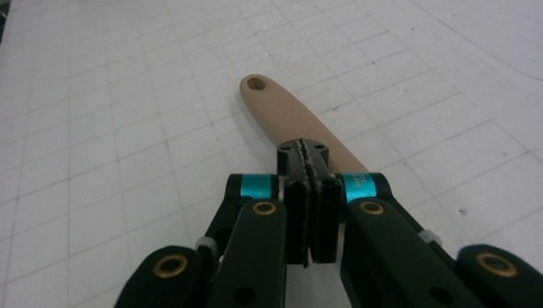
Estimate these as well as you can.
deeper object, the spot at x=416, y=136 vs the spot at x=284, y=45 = The spot at x=284, y=45.
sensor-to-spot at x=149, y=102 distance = 154 millimetres.
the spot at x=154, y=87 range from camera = 161 millimetres.
